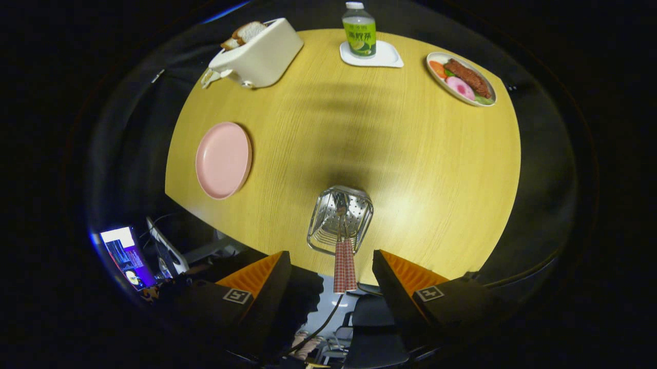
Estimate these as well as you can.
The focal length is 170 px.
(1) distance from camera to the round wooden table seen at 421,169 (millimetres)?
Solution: 276 millimetres
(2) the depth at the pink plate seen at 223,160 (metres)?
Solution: 0.359 metres
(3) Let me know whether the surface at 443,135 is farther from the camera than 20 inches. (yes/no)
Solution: no
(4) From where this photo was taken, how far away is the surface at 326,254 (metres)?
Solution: 0.337 metres
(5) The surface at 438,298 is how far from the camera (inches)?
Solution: 2.2 inches
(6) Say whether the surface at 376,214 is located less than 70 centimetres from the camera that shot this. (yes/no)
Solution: yes
